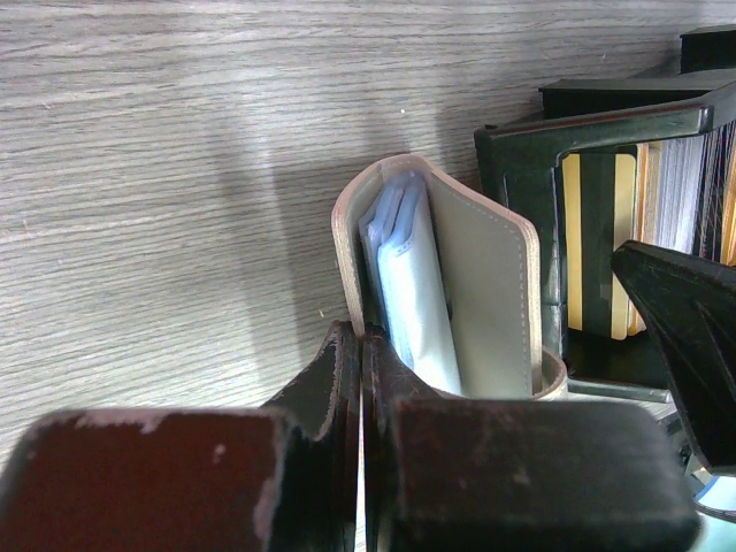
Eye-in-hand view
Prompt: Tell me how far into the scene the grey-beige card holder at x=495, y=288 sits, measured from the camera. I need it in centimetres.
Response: Roughly 13.7cm.

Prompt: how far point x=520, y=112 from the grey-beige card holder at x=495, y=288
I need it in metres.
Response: Roughly 0.098m.

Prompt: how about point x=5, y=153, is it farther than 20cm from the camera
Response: No.

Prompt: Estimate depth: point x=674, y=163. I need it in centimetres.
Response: Roughly 16.4cm.

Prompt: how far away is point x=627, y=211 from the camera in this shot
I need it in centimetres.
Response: Roughly 16.7cm.

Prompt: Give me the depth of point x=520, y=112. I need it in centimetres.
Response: Roughly 19.5cm.

